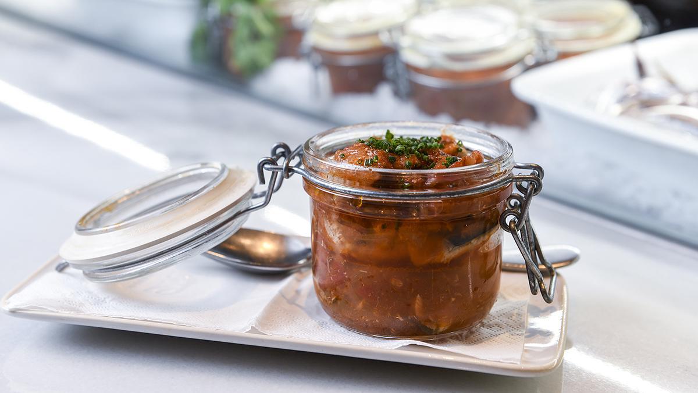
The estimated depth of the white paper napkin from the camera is 0.448 metres.
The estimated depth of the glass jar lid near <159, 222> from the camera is 0.441 metres.
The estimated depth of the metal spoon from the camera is 0.491 metres.
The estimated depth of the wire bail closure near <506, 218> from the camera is 0.447 metres.
